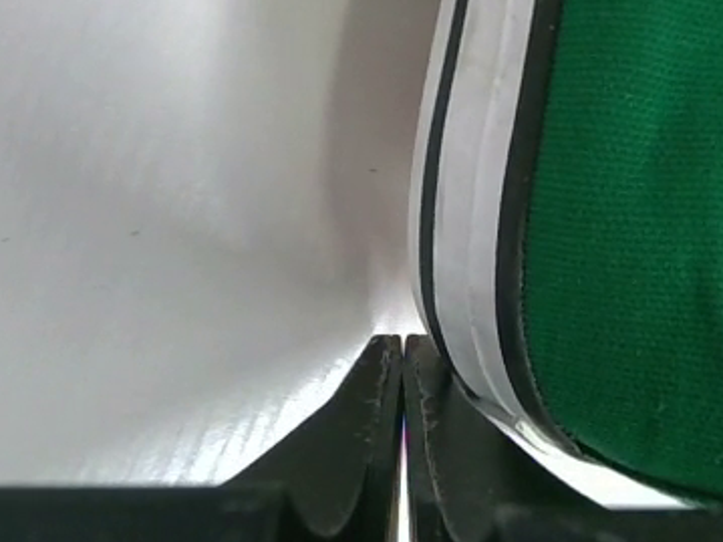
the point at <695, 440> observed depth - 11.0 cm
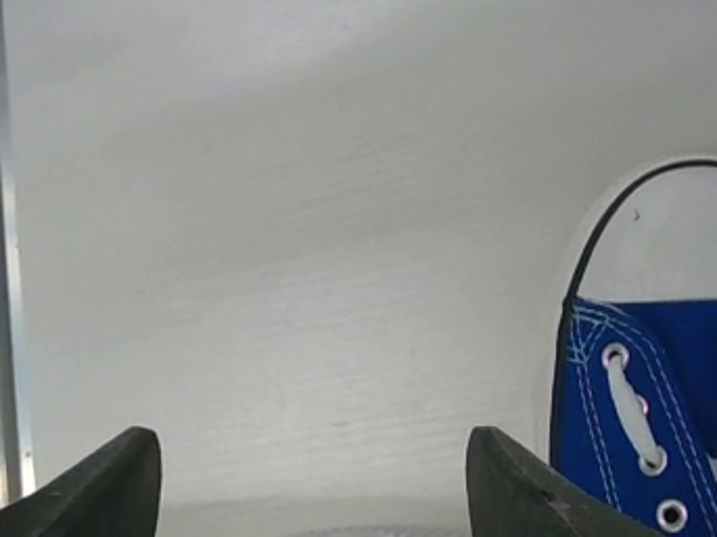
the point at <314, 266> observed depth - 33.6 cm
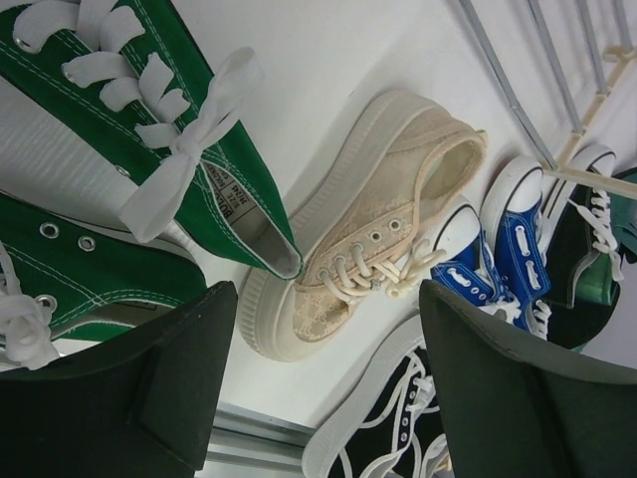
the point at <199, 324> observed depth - 10.9 cm
